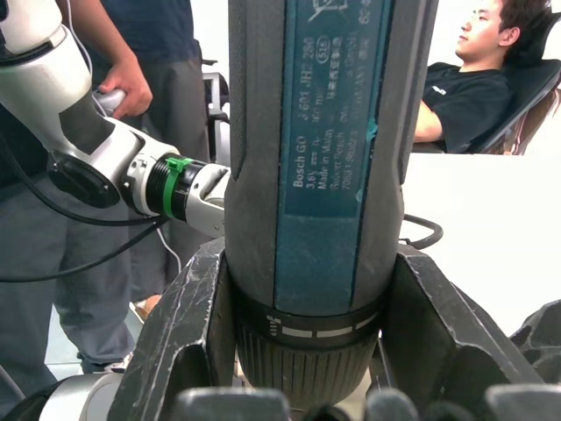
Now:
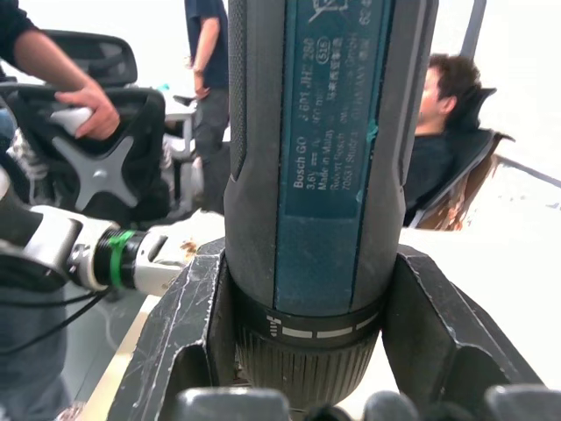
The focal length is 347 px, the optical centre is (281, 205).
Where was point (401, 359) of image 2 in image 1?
on the gripper
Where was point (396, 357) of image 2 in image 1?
on the gripper
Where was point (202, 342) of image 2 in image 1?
on the gripper
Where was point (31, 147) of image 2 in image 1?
hidden
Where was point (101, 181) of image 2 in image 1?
hidden
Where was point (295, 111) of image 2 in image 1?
moved
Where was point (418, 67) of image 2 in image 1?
on the gripper
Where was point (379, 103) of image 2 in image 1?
on the gripper
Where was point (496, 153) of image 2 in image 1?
[560, 88]
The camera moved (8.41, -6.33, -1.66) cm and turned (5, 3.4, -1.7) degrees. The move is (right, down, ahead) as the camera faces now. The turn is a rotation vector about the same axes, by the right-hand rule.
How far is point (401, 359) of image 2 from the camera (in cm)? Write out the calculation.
In image 1: it moves with the camera, so can't triangulate
Depth by eye ≈ 7.4 cm
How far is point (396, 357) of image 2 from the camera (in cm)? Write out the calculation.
In image 1: it moves with the camera, so can't triangulate
Depth by eye ≈ 7.7 cm
